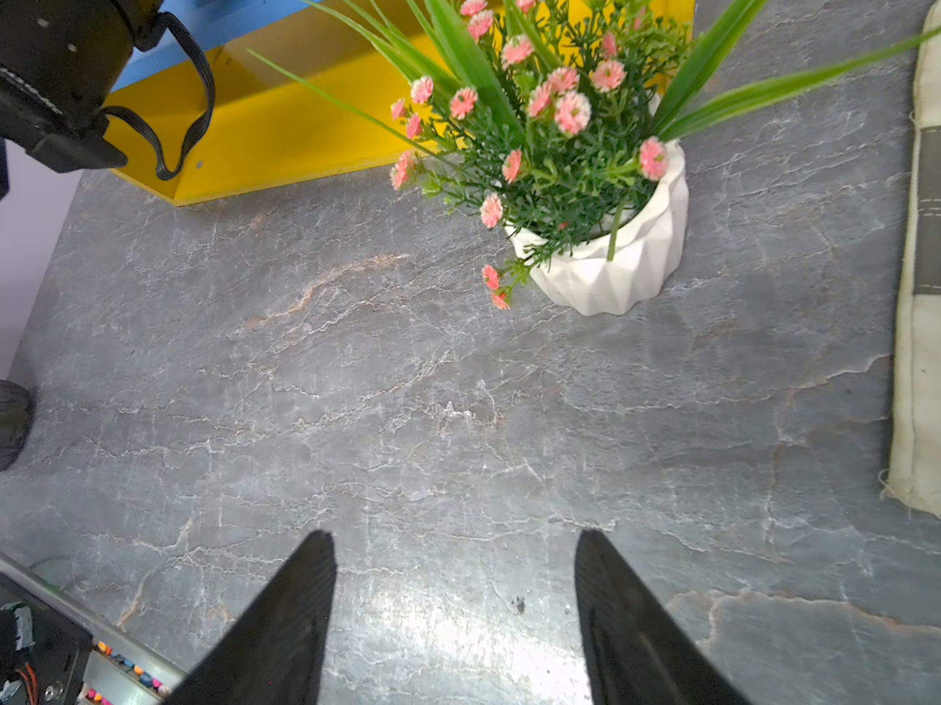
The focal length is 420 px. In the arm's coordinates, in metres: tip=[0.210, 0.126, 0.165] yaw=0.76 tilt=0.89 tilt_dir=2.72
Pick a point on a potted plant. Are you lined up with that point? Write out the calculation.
Potted plant: pixel (546, 115)
Where the gripper would land if lowered straight down: (574, 511)
Offset right in the image: about 0.026 m, ignoring height (the point only appears left of the landing spot because of the viewpoint)
Offset up in the image: about 0.113 m
Image right, in the arm's axes = (cos(yaw), sin(yaw)) = (cos(0.76), sin(0.76)) = (0.725, 0.689)
Image up, in the arm's axes = (-sin(yaw), cos(yaw)) = (-0.689, 0.725)
Move = offset right * image right + offset up * image up = 0.026 * (0.725, 0.689) + 0.113 * (-0.689, 0.725) = (-0.059, 0.100) m
Target = tip + move = (0.210, 0.126) + (-0.059, 0.100) = (0.151, 0.226) m
Length of the move = sqrt((-0.059)^2 + 0.100^2) = 0.116 m
Lined up (within 0.02 m)? 0.116 >= 0.02, so no
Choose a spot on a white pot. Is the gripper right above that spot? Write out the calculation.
White pot: pixel (588, 283)
Where the gripper would land if lowered straight down: (574, 511)
Offset right in the image: about 0.024 m
Offset up in the image: about 0.098 m
Image right, in the arm's axes = (cos(yaw), sin(yaw)) = (cos(0.76), sin(0.76)) = (0.725, 0.689)
Image up, in the arm's axes = (-sin(yaw), cos(yaw)) = (-0.689, 0.725)
Move = offset right * image right + offset up * image up = 0.024 * (0.725, 0.689) + 0.098 * (-0.689, 0.725) = (-0.050, 0.088) m
Target = tip + move = (0.210, 0.126) + (-0.050, 0.088) = (0.160, 0.214) m
Length of the move = sqrt((-0.050)^2 + 0.088^2) = 0.101 m
Lined up (within 0.02 m)? 0.101 >= 0.02, so no
